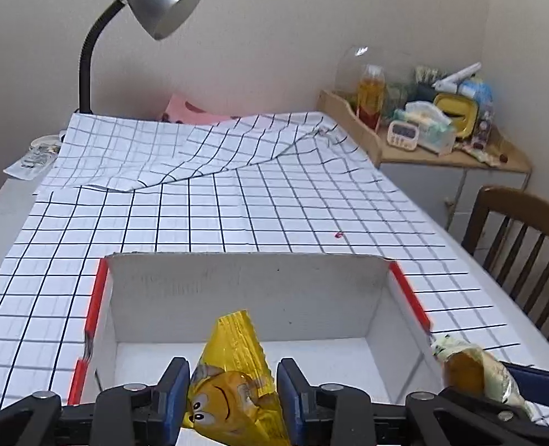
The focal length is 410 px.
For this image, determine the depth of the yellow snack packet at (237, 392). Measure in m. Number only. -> 0.125
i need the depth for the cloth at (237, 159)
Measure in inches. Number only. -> 33.1
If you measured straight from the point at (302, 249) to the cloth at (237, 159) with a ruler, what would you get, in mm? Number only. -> 325
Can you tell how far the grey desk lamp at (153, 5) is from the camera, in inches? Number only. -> 26.2
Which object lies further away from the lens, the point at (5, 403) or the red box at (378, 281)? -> red box at (378, 281)
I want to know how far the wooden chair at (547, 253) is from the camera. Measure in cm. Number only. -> 92.9
